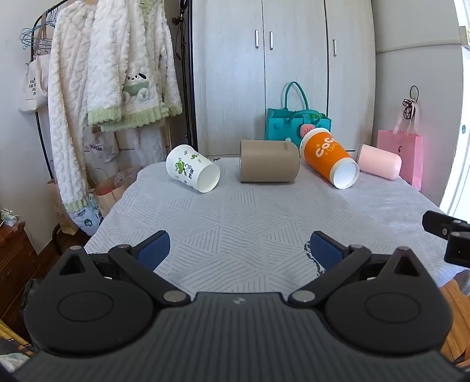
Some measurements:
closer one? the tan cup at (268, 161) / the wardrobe tan cup
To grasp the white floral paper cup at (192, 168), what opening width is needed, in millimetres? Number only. 58
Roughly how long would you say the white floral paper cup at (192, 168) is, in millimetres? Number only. 102
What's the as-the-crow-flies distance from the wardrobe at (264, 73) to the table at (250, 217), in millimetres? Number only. 904
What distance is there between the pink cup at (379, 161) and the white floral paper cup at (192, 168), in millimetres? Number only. 395
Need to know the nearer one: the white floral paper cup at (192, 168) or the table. table
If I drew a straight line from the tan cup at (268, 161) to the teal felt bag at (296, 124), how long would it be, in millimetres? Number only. 602
